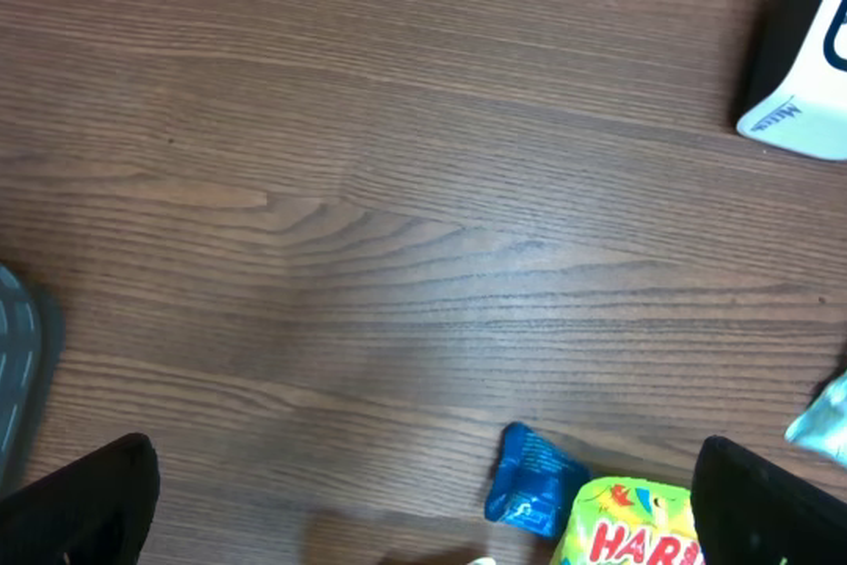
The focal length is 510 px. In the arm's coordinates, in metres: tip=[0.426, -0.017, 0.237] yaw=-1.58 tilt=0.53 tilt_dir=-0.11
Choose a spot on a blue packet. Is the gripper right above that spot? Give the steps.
Blue packet: at (540, 477)
Spot straight below the gripper: (394, 362)
Offset right in the image ≈ 0.090 m
Offset up in the image ≈ -0.068 m
Image right, in the arm's axes = (cos(yaw), sin(yaw)) = (cos(-1.58), sin(-1.58)) = (-0.009, -1.000)
Image up, in the arm's axes = (-sin(yaw), cos(yaw)) = (1.000, -0.009)
Move = offset right × image right + offset up × image up = 0.090 × (-0.009, -1.000) + (-0.068) × (1.000, -0.009) = (-0.069, -0.089) m
New position = tip + move = (0.426, -0.017) + (-0.069, -0.089) = (0.357, -0.106) m
Length of the move = √((-0.069)² + (-0.089)²) = 0.113 m
Lined up (within 0.02 m)? 0.113 ≥ 0.02, so no
